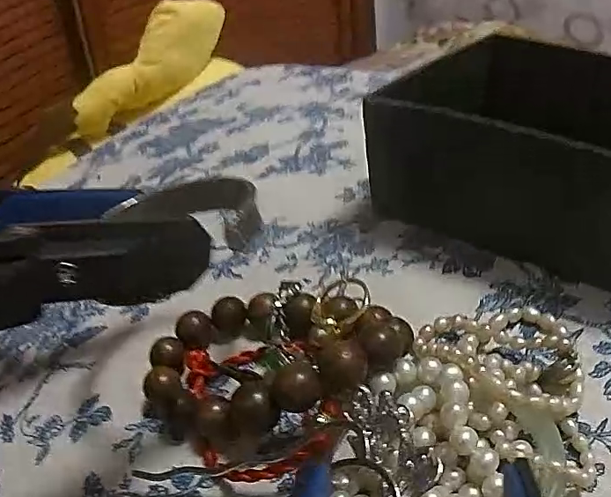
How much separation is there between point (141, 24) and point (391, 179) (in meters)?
0.829

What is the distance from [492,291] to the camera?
19.3 cm

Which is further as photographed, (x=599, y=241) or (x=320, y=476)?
(x=599, y=241)

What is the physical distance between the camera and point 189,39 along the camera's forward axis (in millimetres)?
653

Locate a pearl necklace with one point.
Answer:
(482, 397)

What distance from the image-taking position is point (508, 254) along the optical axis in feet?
0.675

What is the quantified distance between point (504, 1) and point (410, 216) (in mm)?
2070

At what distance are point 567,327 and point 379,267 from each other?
0.254 ft

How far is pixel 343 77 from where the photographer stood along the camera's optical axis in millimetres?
414

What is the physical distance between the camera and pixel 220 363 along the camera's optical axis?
18.6cm

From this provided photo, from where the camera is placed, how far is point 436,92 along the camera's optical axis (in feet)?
0.832

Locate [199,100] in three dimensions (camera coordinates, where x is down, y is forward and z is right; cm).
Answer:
(-12.2, 43.0, -9.0)

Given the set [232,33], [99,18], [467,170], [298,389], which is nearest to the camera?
[298,389]

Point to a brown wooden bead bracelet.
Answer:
[260, 372]

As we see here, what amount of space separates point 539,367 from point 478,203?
0.070 meters

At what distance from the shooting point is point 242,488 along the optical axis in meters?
0.146

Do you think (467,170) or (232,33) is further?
(232,33)

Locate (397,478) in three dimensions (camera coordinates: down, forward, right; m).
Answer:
(0.053, 0.115, 0.020)

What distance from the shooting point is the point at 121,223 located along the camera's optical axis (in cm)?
12.3
